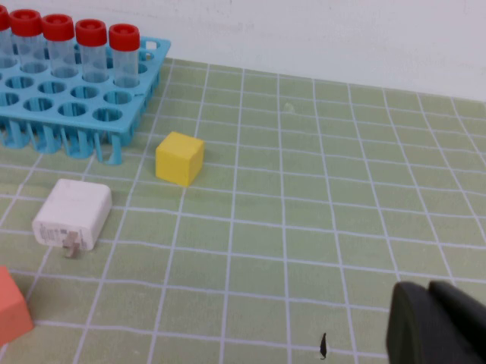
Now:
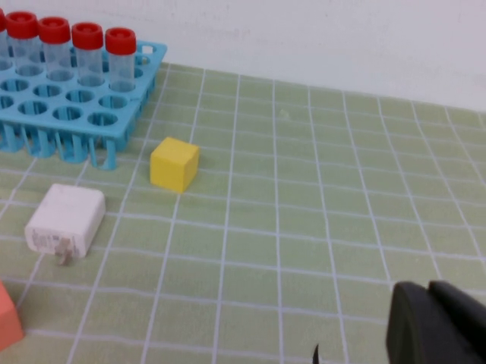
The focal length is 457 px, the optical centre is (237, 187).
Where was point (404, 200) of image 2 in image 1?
[410, 191]
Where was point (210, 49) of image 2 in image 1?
[214, 44]
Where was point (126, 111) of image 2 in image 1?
[131, 106]
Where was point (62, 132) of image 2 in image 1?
[67, 128]
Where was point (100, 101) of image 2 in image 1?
[105, 97]
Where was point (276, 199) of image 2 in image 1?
[281, 192]
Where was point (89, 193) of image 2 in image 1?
[96, 188]
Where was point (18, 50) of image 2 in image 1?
[22, 47]
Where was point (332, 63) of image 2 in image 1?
[336, 56]
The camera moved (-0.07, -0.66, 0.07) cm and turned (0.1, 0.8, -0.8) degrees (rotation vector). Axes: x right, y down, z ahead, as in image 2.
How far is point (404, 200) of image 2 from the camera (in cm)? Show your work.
In image 1: (410, 191)
Lens distortion: small
Without the rotation = (410, 191) rotated by (-0.1, -0.8, 0.8) degrees = (403, 194)
Shift in y = 194 - 200 = -6 px, too small to triangulate
Estimated depth ~ 48.6 cm
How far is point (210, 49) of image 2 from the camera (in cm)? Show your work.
In image 1: (214, 44)
Lens distortion: small
Without the rotation = (214, 44) rotated by (-0.1, -0.8, 0.8) degrees = (210, 44)
Shift in y = 44 - 49 = -5 px, too small to triangulate
Estimated depth ~ 62.6 cm
